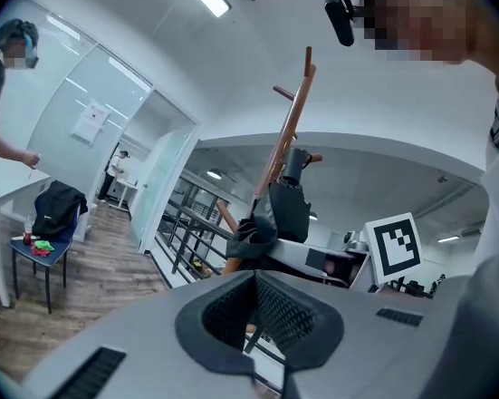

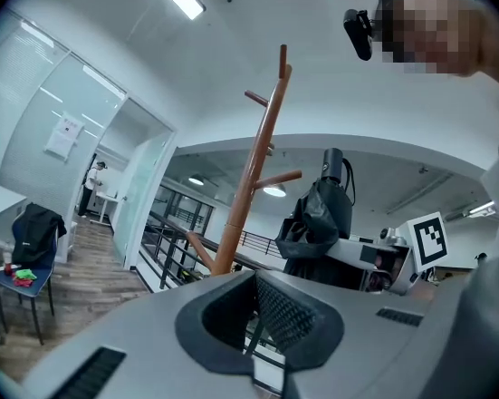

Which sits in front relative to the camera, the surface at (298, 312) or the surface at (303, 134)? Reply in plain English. the surface at (298, 312)
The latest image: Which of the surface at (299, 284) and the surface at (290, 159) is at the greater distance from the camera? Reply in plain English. The surface at (290, 159), by depth.
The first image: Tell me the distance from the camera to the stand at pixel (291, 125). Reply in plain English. It's about 283 mm away.
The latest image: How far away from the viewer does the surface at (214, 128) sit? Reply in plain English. Somewhere near 1812 mm.
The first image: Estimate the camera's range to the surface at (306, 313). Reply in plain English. It's 52 mm away.
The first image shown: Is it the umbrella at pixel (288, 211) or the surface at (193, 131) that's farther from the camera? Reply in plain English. The surface at (193, 131) is further.
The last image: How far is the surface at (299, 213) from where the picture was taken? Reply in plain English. I'd estimate 202 mm.
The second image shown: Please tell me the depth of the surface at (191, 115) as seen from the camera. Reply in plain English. Close to 2135 mm.
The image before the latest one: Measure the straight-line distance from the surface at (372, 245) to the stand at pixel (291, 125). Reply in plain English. My estimate is 281 mm.
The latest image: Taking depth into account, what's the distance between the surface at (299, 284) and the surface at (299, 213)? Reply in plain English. Approximately 138 mm.
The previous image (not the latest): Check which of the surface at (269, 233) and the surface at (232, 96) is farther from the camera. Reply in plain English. The surface at (232, 96), by depth.
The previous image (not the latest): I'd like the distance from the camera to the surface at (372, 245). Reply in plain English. The camera is 108 mm from the surface at (372, 245).
